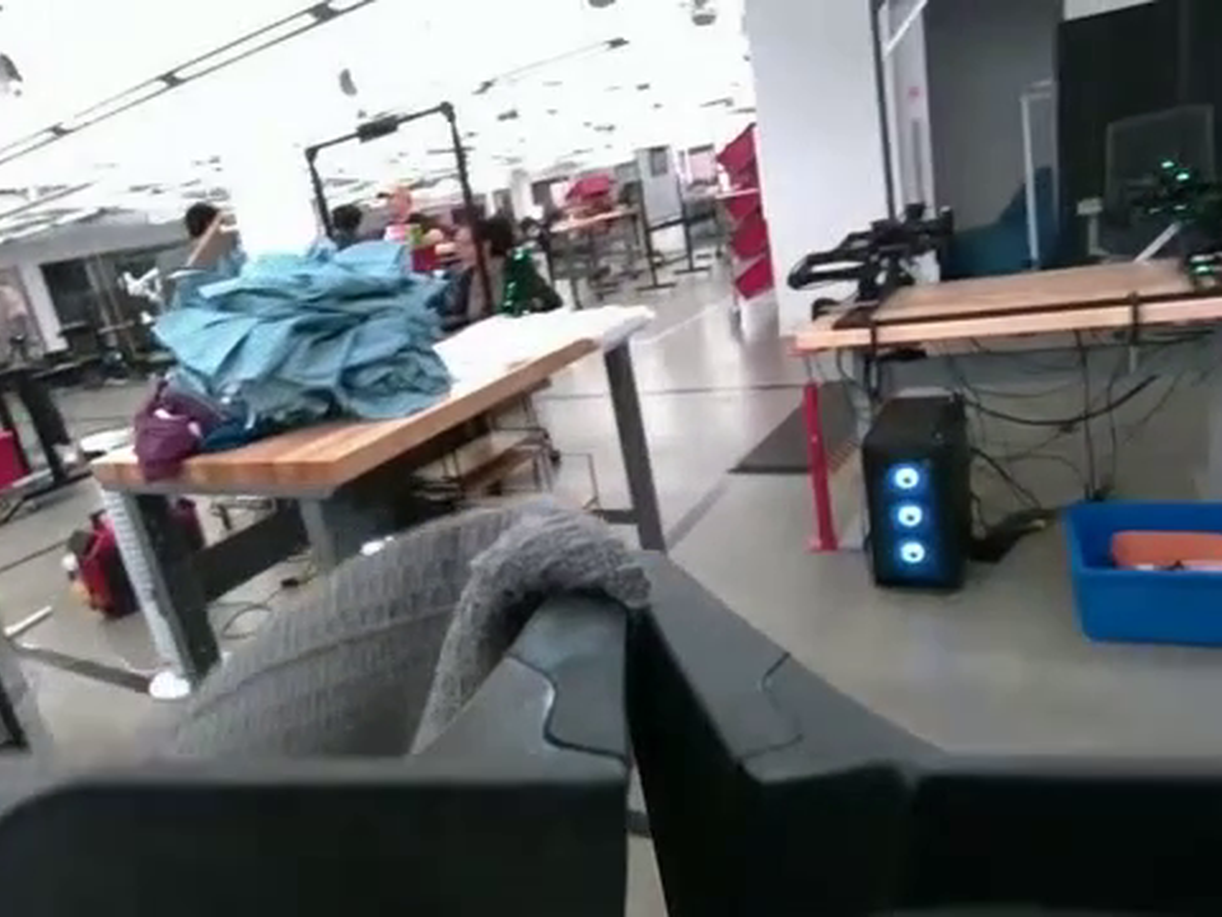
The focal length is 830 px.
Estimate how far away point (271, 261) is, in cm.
172.0
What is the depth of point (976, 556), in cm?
279.2
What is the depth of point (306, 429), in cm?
160.9
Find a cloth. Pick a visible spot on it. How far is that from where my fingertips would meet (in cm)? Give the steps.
Where the fingertips would meet: at (618, 598), depth ≈ 10.9 cm
Cloth: at (301, 340), depth ≈ 159.7 cm
Forward = object depth − fingertip depth = 159.7 − 10.9 = 148.8 cm
Right of the fingertips ≈ -46.7 cm
Down from the fingertips ≈ -24.6 cm
Distance = √(forward² + right² + down²) = √(148.8² + (-46.7)² + (-24.6)²) = 157.9 cm
